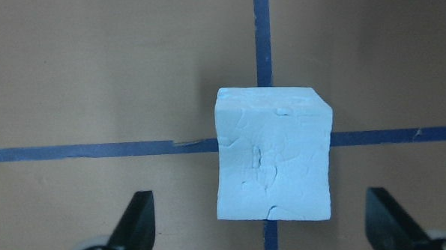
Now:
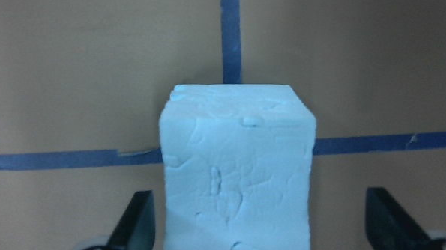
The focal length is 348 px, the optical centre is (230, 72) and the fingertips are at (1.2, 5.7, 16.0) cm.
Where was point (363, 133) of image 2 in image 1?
[374, 127]
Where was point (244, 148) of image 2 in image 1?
[278, 131]
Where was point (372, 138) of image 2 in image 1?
[382, 132]
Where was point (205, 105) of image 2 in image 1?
[246, 101]
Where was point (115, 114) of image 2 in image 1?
[171, 112]
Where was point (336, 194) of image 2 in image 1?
[353, 179]
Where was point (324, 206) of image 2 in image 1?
[343, 190]
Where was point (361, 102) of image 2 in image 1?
[372, 101]
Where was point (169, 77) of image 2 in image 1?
[214, 82]
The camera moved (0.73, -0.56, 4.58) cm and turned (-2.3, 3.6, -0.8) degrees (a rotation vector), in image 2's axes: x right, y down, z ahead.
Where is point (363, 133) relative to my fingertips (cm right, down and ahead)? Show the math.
Same point in image 1: (374, 127)
Lens distortion: small
Corrected for the turn = (374, 127) rotated by (2.3, -3.6, 0.8) degrees = (348, 113)
Parallax in y = 113 - 133 = -20 px
Pixels from centre = 113 - 72 = 41 px
Depth = (focal length * move down - pixels from centre * move ahead) / parallax = (348 * (-0.56) - 41 * 4.58) / (-20) = (-194.88 - 187.78) / (-20) = -382.66 / (-20) = 19.1 cm
Right of the camera = (x - centre x) * depth / focal length = (363 - 230) * 19.1 / 348 = 7.3 cm
Down from the camera = (y - centre y) * depth / focal length = (133 - 72) * 19.1 / 348 = 3.3 cm
Offset = (right, down, depth) - fingertips = (7.3, 3.3, 19.1) - (1.2, 5.7, 16.0) = (6.1, -2.4, 3.1) cm
Between the fingers? no
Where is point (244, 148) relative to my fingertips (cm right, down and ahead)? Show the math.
Same point in image 1: (278, 131)
Lens distortion: small
Corrected for the turn = (278, 131) rotated by (2.3, -3.6, 0.8) degrees = (255, 117)
Parallax in y = 117 - 148 = -31 px
Pixels from centre = 117 - 72 = 45 px
Depth = (focal length * move down - pixels from centre * move ahead) / parallax = (348 * (-0.56) - 45 * 4.58) / (-31) = (-194.88 - 206.1) / (-31) = -400.98 / (-31) = 12.9 cm
Right of the camera = (x - centre x) * depth / focal length = (244 - 230) * 12.9 / 348 = 0.5 cm
Down from the camera = (y - centre y) * depth / focal length = (148 - 72) * 12.9 / 348 = 2.8 cm
Offset = (right, down, depth) - fingertips = (0.5, 2.8, 12.9) - (1.2, 5.7, 16.0) = (-0.7, -2.9, -3.1) cm
Between the fingers? no
